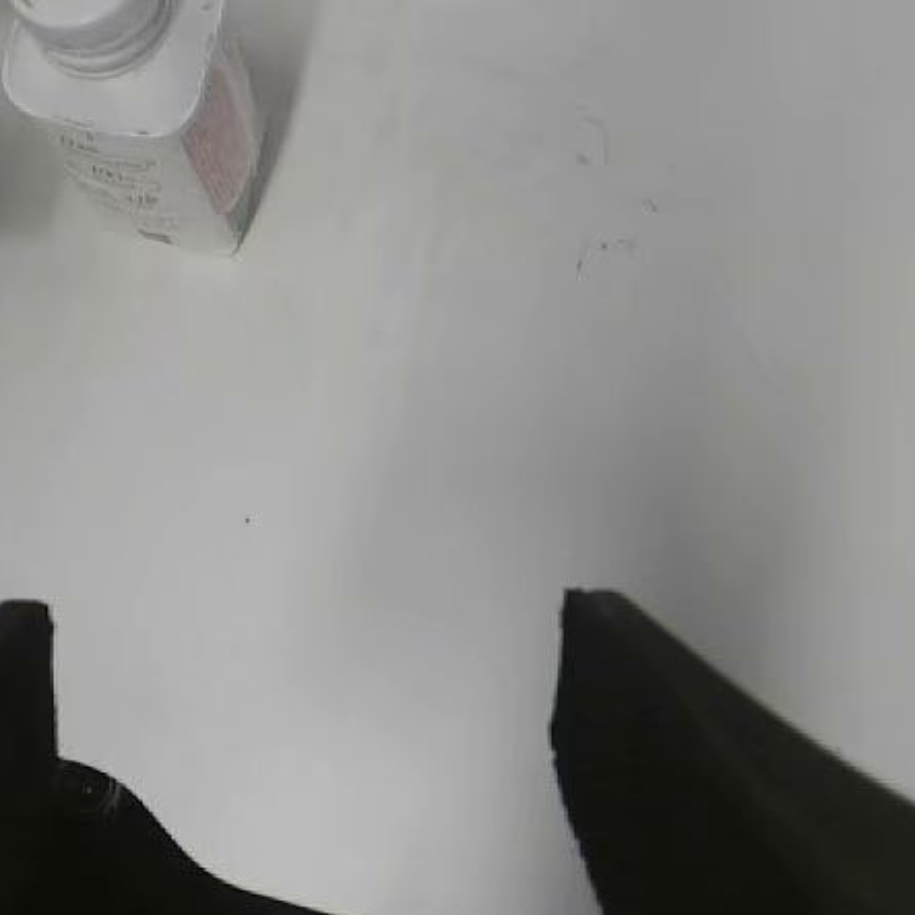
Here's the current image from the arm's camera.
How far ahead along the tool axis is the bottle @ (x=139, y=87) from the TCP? 7.5 in
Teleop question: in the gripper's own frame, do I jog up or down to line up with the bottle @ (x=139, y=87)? up
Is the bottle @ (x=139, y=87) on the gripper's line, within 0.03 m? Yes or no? no
